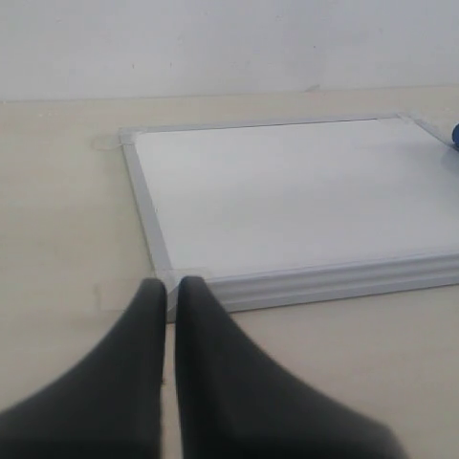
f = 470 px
Prompt: What forward distance along the approach axis separates the fingertips from the whiteboard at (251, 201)? Round it. Spell it out.
Response: Thirteen inches.

Prompt: how much left or right till im lined up with the whiteboard
Round it. Spell it out.
Response: Right three inches.

